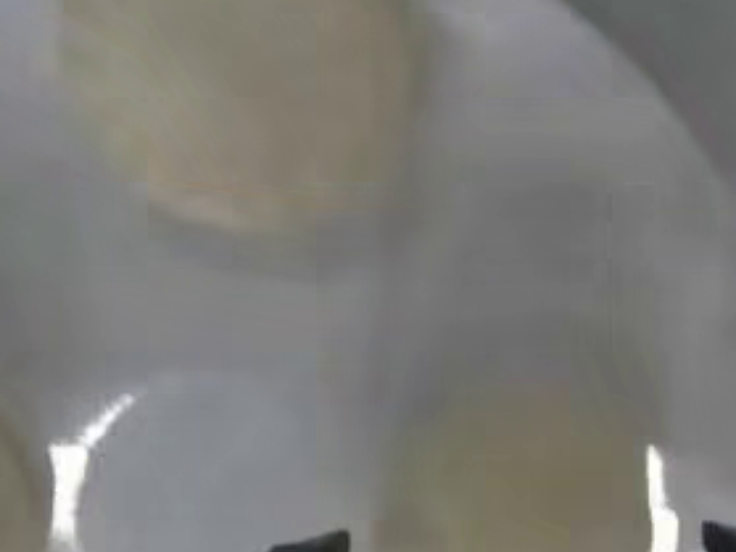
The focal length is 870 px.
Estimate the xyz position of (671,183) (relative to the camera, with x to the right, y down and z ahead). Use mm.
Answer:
(83, -25, 230)

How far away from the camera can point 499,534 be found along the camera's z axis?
9.60 inches

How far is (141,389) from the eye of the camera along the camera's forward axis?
24.0cm

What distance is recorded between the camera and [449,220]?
239mm

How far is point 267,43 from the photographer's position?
0.228m

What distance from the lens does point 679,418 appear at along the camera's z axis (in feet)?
0.788

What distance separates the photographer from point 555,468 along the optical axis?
0.243 metres

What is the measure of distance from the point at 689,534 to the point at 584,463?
0.132 ft

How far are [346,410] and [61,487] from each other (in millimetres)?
78

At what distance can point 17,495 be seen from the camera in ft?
0.782

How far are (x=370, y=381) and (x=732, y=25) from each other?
0.147 meters

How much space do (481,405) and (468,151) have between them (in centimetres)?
7.0

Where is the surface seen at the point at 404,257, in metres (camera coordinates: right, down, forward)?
(0.011, -0.005, 0.240)

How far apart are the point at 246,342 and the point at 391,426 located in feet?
0.150

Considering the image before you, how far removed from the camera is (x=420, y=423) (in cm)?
24.2

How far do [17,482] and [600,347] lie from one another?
0.161m

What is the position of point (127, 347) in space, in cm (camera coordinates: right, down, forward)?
(-6.2, 1.9, 23.9)

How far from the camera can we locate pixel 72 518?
241 mm
